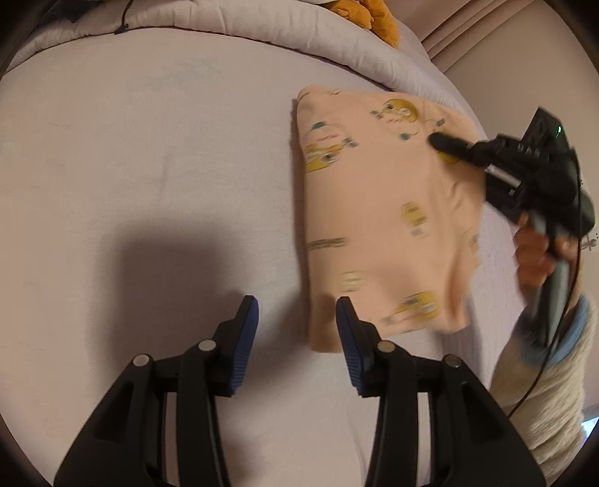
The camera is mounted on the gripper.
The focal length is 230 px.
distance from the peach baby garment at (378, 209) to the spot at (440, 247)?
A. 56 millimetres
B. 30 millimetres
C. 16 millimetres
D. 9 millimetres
A
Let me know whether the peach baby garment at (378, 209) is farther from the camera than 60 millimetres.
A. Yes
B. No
A
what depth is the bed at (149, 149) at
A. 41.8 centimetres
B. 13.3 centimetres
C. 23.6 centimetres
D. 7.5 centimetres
B
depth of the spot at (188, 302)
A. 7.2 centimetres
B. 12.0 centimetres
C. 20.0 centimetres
B
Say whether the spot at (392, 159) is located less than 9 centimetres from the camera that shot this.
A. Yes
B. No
B
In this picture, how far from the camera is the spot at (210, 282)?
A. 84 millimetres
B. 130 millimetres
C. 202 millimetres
B
